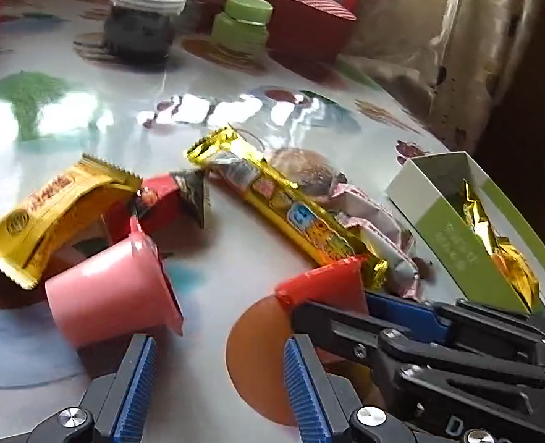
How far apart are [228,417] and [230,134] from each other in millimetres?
162

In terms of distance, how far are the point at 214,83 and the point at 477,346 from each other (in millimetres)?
282

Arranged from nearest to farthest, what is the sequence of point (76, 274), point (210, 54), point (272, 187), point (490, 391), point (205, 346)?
point (490, 391)
point (76, 274)
point (205, 346)
point (272, 187)
point (210, 54)

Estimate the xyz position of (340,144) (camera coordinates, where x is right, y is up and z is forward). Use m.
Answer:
(0.061, 0.068, 0.330)

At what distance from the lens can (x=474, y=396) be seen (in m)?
0.083

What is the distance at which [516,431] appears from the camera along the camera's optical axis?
71 millimetres

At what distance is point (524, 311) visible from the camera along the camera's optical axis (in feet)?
0.725

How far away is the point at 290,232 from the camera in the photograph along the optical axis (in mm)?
212

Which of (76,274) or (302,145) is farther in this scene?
(302,145)

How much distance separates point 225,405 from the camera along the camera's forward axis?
5.45 inches

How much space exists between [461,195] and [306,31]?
0.274m

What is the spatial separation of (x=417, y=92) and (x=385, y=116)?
36.9 centimetres

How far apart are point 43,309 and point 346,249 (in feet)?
0.491

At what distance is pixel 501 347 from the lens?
0.468 ft

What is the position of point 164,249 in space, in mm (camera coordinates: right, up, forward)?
(-52, -13, 177)

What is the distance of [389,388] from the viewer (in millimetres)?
101

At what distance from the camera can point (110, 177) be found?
6.71 inches

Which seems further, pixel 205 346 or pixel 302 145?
pixel 302 145

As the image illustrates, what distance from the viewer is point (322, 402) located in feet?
0.275

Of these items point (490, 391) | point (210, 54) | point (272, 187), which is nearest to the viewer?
point (490, 391)

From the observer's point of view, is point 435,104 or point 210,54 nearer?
point 210,54

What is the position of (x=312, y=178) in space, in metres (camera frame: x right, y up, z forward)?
(0.029, 0.031, 0.271)

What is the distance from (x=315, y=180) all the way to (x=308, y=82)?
188 mm
